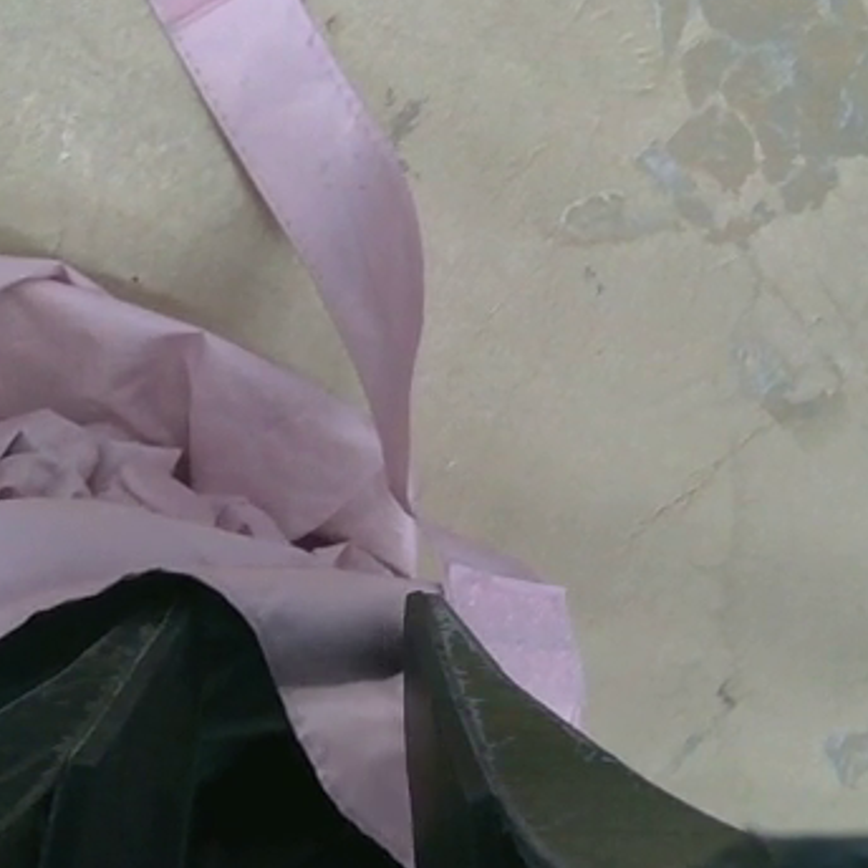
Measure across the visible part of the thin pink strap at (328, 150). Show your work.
Physical span ≈ 3.2 cm
Edges: (257, 186), (377, 126)
Span in the image = √((377 − 257)² + (186 − 126)²) = 134 px
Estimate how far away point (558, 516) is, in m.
0.32
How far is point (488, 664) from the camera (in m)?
0.11
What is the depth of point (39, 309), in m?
0.23
